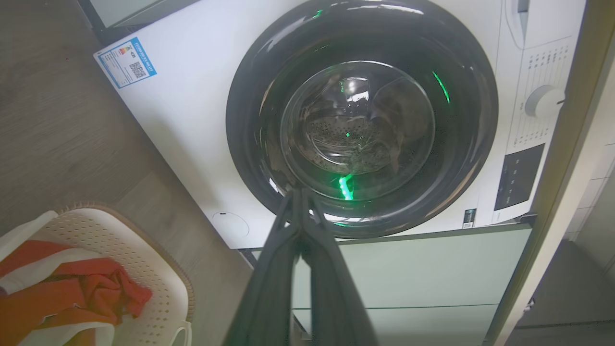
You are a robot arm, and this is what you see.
Operator: Depth reading at point (363, 206)?
a. 92.3 centimetres b. 53.5 centimetres
Robot: b
Operator: Please tell me the depth of point (479, 96) as seen from the camera.
a. 73.2 centimetres b. 151.9 centimetres c. 35.2 centimetres d. 315.2 centimetres
Robot: c
Operator: Next: point (377, 12) or point (141, 22), which is closer to the camera?
a. point (377, 12) b. point (141, 22)
Robot: a
Operator: How far away from the viewer does point (149, 172) sit?
a. 55.3 centimetres b. 37.5 centimetres
Robot: a
